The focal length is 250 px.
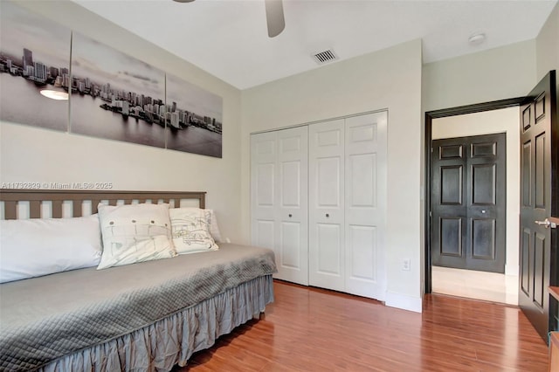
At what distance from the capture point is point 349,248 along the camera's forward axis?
2773 mm

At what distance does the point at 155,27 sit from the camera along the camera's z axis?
2.24 metres

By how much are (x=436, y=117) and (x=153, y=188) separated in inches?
124

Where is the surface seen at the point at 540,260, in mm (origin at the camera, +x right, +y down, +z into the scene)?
(2056, 589, 1974)

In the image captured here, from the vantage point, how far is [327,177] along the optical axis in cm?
292

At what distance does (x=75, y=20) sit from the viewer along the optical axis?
6.31ft

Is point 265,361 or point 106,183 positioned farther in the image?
point 106,183

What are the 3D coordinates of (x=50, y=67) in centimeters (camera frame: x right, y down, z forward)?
(-163, -84, 178)

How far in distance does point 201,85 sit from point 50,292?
8.04ft

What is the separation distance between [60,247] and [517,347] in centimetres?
319

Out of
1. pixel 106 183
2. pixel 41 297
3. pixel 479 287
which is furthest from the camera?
pixel 479 287

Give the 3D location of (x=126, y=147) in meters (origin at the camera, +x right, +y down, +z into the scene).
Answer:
(-1.37, -0.35, 2.23)

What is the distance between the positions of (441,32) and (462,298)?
2.71 metres

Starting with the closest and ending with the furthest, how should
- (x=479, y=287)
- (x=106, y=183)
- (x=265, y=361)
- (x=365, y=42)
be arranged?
(x=265, y=361), (x=106, y=183), (x=365, y=42), (x=479, y=287)

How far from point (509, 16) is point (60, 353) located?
367 cm

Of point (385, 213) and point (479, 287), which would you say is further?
point (479, 287)

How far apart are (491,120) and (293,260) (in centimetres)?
351

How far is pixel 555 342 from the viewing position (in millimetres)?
1076

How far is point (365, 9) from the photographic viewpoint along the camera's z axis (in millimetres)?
2010

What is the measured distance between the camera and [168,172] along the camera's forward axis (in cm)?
257

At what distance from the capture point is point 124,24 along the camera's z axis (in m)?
2.18

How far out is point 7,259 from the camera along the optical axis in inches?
54.0
